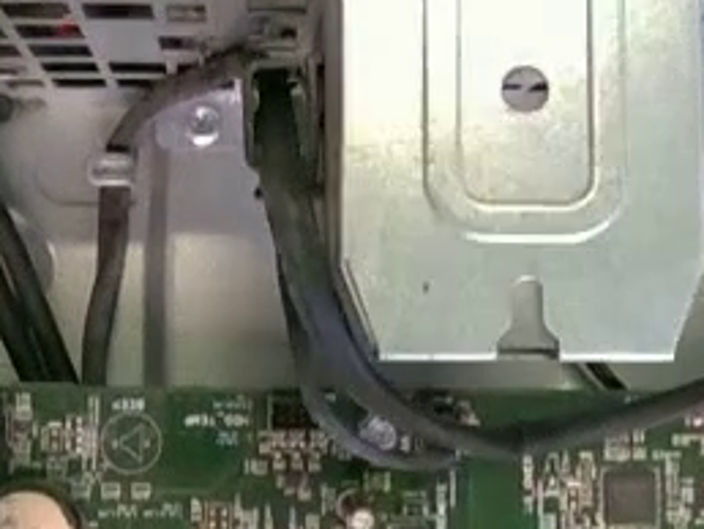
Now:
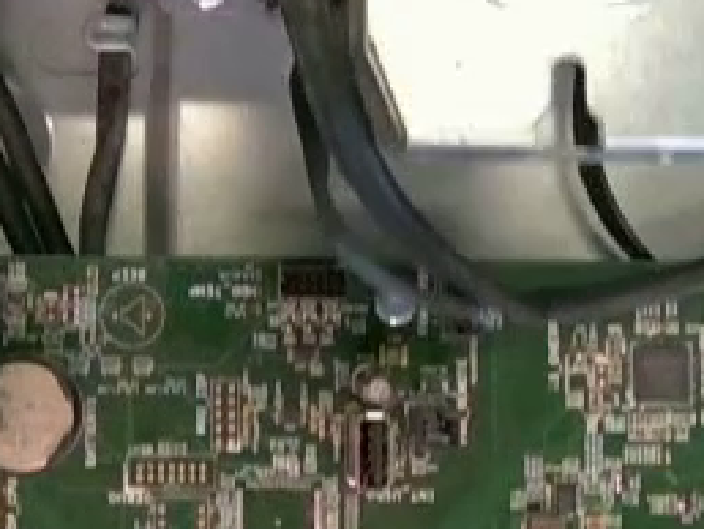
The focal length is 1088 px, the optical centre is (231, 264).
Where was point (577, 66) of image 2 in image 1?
[535, 288]
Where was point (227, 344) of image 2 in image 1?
[221, 471]
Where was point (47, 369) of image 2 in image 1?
[51, 497]
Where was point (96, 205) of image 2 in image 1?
[98, 331]
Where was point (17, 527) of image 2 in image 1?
out of view
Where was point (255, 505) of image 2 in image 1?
out of view
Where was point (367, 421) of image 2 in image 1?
out of view
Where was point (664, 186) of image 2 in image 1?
hidden
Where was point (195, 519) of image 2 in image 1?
out of view
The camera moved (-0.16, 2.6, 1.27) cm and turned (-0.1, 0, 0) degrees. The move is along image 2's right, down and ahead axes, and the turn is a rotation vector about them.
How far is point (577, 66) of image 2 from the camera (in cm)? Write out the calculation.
Match in image 1: (535, 288)
Lens distortion: small
Corrected for the turn = (535, 288) rotated by (0.1, 0, 0) degrees = (535, 286)
Disparity in y = 286 − 66 = 220 px
Pixels from centre = 286 − 264 = 22 px
Depth = (focal length × move down − pixels from centre × move ahead) / disparity = (1088 × 2.6 − 22 × 1.27) / 220 = (2828.8 − 27.94) / 220 = 2800.86 / 220 = 12.7 cm
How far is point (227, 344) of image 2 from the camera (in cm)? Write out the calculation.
Match in image 1: (221, 471)
Lens distortion: small
Corrected for the turn = (221, 471) rotated by (0.1, 0, 0) degrees = (221, 469)
Disparity in y = 469 − 344 = 125 px
Pixels from centre = 469 − 264 = 205 px
Depth = (focal length × move down − pixels from centre × move ahead) / disparity = (1088 × 2.6 − 205 × 1.27) / 125 = (2828.8 − 260.35) / 125 = 2568.45 / 125 = 20.5 cm
